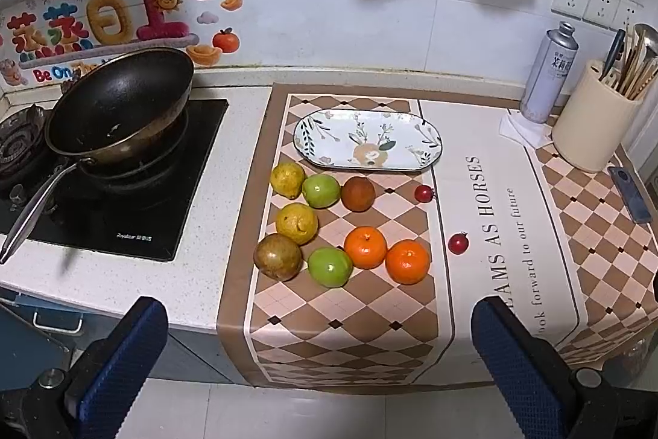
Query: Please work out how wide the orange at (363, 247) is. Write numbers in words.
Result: Six centimetres
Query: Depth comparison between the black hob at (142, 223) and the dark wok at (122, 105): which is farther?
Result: The dark wok
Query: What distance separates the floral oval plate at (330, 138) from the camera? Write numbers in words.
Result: Seventy-two centimetres
